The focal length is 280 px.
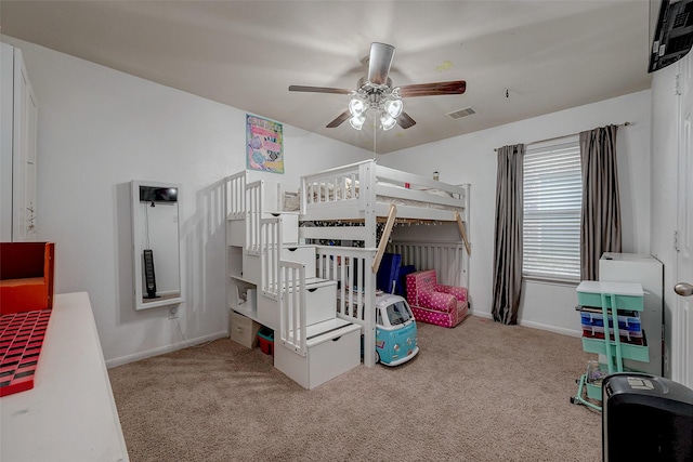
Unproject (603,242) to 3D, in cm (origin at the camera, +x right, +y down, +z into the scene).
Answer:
(253, 12, 278)

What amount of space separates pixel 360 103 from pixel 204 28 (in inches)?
44.9

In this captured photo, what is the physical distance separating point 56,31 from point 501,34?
117 inches

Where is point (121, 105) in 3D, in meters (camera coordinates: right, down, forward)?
(-1.89, -1.06, 2.38)

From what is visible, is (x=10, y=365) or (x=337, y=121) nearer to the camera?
(x=10, y=365)

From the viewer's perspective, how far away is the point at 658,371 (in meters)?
1.95

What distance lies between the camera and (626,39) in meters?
1.93

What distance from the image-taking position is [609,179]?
9.00 feet

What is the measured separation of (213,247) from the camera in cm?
294

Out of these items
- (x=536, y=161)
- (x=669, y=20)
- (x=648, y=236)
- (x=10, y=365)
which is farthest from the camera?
(x=536, y=161)

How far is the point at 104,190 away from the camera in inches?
91.0

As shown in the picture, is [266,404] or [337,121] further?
[337,121]

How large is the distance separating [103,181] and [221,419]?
207 cm

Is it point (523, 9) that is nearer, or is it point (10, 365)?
point (10, 365)

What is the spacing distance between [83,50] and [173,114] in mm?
688

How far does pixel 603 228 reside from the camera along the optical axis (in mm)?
2773

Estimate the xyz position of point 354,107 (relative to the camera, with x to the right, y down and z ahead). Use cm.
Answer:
(6, -94, 216)

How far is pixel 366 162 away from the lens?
228 cm

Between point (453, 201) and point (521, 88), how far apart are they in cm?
132

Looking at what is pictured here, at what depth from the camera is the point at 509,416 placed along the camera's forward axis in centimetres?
173

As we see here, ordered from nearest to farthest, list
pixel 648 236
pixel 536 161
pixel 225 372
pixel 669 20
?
pixel 669 20 < pixel 225 372 < pixel 648 236 < pixel 536 161

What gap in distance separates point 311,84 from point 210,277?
213 centimetres

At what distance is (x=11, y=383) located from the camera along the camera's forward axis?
0.63 m
